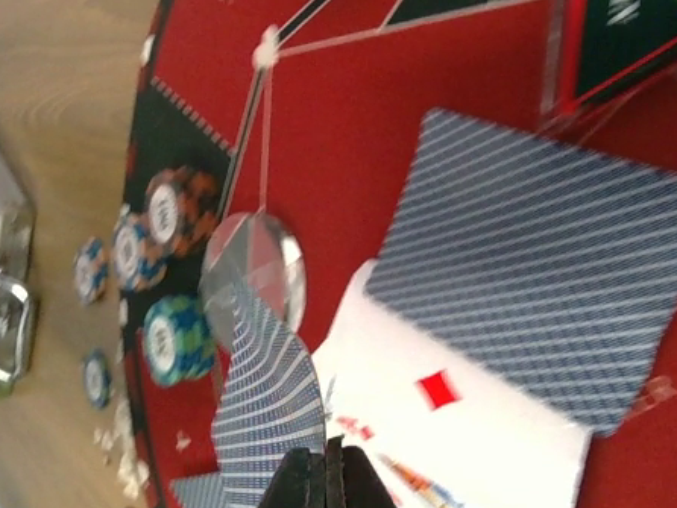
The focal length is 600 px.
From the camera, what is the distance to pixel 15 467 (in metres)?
0.56

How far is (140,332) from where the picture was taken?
33.5cm

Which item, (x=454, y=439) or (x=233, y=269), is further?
(x=233, y=269)

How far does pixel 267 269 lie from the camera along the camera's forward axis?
0.23 m

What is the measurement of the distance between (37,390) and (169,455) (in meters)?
0.25

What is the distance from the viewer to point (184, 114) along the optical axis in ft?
0.95

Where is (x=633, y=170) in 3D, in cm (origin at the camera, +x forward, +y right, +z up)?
(13.9, 6.8, 1.9)

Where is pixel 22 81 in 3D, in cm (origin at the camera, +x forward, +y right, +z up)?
(49.5, -26.7, 14.6)

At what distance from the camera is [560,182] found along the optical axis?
150 millimetres

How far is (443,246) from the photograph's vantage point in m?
0.18

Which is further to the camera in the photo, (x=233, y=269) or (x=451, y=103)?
(x=233, y=269)

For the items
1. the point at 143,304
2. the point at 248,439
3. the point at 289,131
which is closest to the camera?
the point at 248,439

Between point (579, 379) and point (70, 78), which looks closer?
point (579, 379)

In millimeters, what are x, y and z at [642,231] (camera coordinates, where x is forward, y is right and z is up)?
(135, 69, 5)

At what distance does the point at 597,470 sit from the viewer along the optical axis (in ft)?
0.48

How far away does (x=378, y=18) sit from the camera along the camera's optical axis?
197mm

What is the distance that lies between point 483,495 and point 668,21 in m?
0.13

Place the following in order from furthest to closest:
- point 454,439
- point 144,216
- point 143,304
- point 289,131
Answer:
point 143,304 → point 144,216 → point 289,131 → point 454,439

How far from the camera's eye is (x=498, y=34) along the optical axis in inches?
6.50

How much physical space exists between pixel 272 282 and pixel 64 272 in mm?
271

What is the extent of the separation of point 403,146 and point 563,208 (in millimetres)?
59

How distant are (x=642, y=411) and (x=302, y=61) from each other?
0.16 metres

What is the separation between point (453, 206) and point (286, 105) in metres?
0.09
